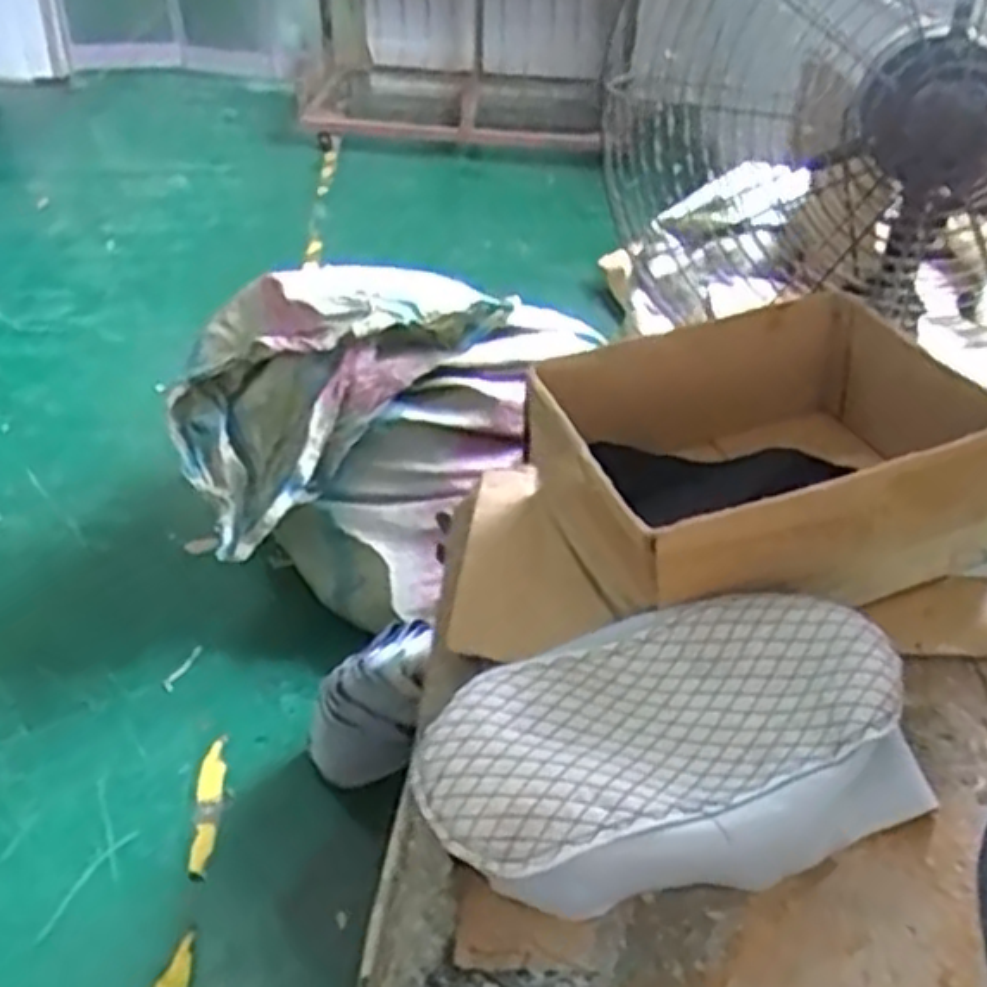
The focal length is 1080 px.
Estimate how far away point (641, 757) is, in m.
0.663
